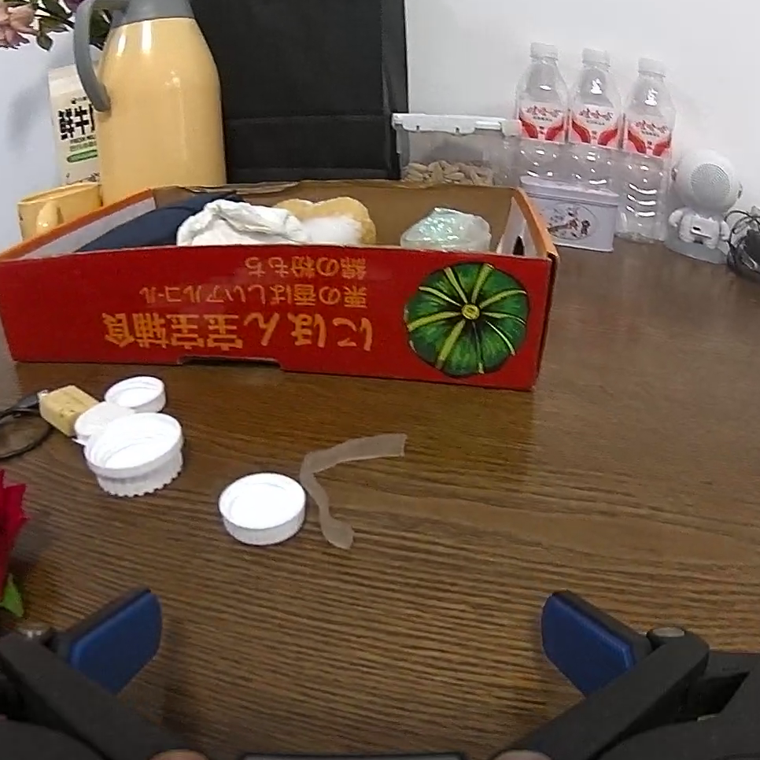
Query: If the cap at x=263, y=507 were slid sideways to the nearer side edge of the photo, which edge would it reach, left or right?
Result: left
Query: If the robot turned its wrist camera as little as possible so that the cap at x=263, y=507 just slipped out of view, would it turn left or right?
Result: right
